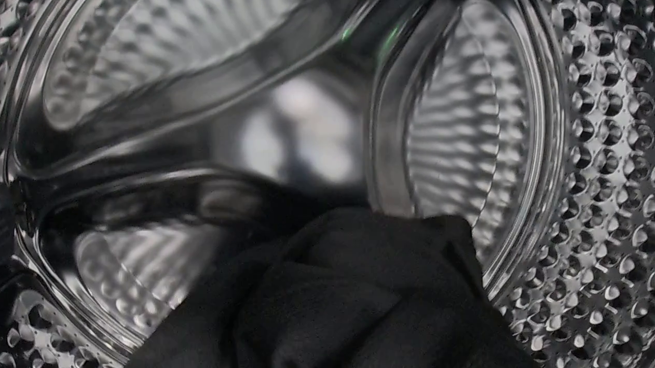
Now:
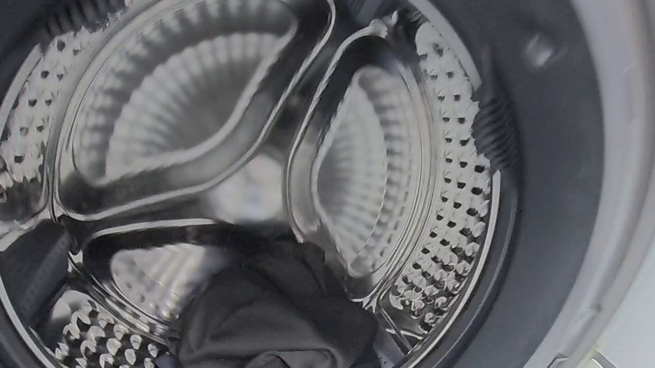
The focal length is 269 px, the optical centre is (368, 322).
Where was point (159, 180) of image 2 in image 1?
[159, 104]
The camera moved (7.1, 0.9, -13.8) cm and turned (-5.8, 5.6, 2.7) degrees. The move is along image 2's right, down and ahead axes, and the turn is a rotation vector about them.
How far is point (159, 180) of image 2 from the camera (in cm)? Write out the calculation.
Same point in image 1: (159, 104)
Lens distortion: too large to triangulate
Depth by eye ≈ 22.4 cm
